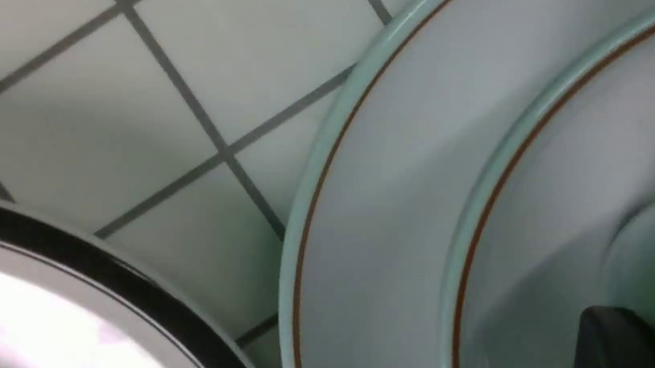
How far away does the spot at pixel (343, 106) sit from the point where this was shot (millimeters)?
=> 151 mm
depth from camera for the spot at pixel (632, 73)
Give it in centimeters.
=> 15.6 cm
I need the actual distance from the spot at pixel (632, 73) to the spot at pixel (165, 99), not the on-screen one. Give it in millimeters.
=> 103 mm
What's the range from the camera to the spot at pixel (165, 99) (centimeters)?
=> 16.5 cm
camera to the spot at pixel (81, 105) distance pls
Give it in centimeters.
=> 16.5 cm
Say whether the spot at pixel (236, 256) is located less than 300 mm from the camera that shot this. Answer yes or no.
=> yes
